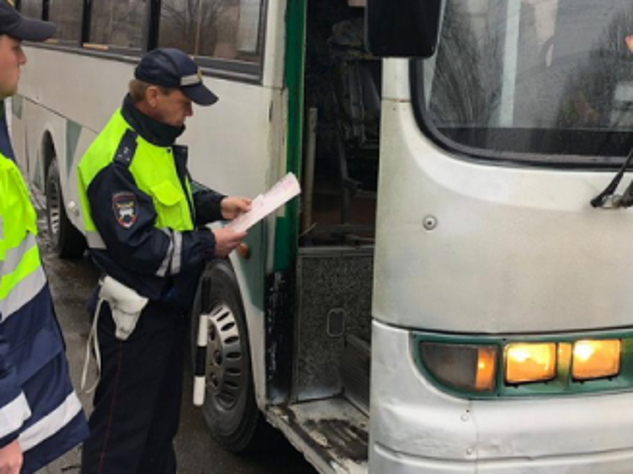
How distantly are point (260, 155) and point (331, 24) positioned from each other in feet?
4.52

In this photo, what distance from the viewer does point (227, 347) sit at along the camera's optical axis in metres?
4.28

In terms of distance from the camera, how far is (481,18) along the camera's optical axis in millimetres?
2755

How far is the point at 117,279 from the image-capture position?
3436mm

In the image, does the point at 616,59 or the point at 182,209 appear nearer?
the point at 616,59

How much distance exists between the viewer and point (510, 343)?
2.74 m

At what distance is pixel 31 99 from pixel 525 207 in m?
8.10

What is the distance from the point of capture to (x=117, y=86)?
5.96m

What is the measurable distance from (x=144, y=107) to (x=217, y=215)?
0.66 m

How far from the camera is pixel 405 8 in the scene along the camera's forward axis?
253 cm

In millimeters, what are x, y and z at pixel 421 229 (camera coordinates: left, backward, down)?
(-322, -2720, -24)

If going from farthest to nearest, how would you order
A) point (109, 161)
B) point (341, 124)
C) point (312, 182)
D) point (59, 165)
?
point (59, 165) → point (341, 124) → point (312, 182) → point (109, 161)

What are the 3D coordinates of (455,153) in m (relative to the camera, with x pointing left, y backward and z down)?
(-0.43, -2.71, -0.26)

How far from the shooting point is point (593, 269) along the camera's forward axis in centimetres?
276

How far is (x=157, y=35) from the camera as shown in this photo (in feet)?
17.3

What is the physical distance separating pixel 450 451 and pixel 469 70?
119cm

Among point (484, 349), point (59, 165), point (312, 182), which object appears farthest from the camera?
point (59, 165)

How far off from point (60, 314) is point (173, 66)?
4.00m

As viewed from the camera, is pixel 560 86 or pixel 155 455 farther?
pixel 155 455

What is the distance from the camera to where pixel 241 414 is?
426 centimetres

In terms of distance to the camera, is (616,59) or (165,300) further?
(165,300)

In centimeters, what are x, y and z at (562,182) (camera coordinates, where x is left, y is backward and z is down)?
(-76, -271, -17)

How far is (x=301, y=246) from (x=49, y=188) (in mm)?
5441
